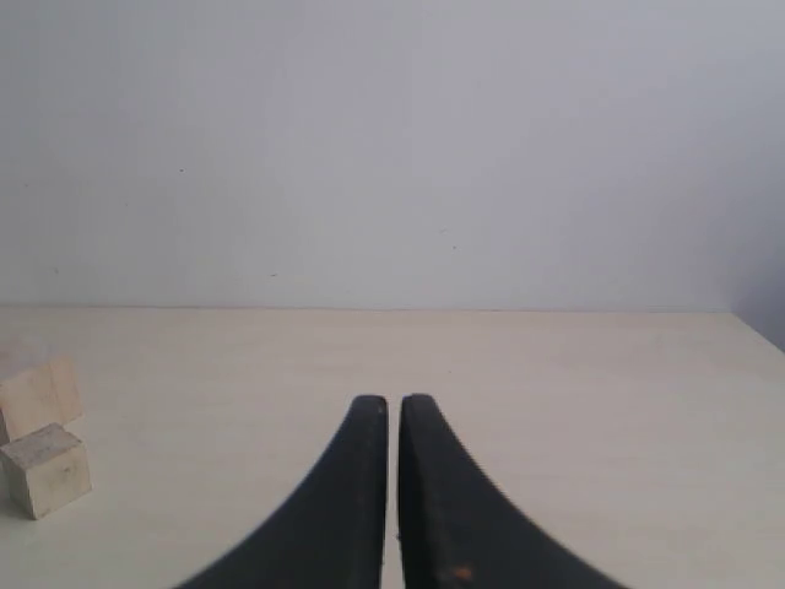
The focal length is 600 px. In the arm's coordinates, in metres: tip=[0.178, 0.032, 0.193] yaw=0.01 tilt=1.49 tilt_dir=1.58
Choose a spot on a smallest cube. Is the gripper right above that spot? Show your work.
Smallest cube: at (48, 471)
Going straight down, the gripper lands: below the picture
Error right in the picture ~ -0.220 m
Error up in the picture ~ 0.212 m
Picture right, in the arm's axes = (cos(yaw), sin(yaw)) = (cos(0.01), sin(0.01)) = (1.000, 0.010)
Picture up, in the arm's axes = (-sin(yaw), cos(yaw)) = (-0.010, 1.000)
Move = error right * picture right + error up * picture up = -0.220 * (1.000, 0.010) + 0.212 * (-0.010, 1.000) = (-0.222, 0.210) m
Target = tip + move = (0.178, 0.032) + (-0.222, 0.210) = (-0.044, 0.242) m
Distance to move = sqrt((-0.222)**2 + 0.210**2) = 0.306 m
Lined up (within 0.02 m)? 0.306 >= 0.02, so no
